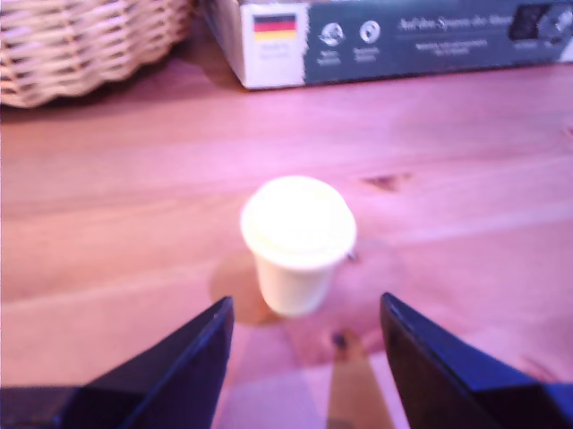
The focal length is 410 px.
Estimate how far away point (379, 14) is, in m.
0.265
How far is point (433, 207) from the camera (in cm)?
20.3
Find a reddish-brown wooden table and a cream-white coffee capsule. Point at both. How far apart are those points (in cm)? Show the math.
Reddish-brown wooden table: at (465, 179), depth ≈ 22.1 cm
Cream-white coffee capsule: at (297, 237), depth ≈ 12.7 cm
Offset across the image ≈ 9.7 cm
Depth offset = 22.1 − 12.7 = 9.4 cm
Total distance = √(offset across the image² + depth offset²) = √(9.7² + 9.4²) = 13.5 cm
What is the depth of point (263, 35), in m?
0.254
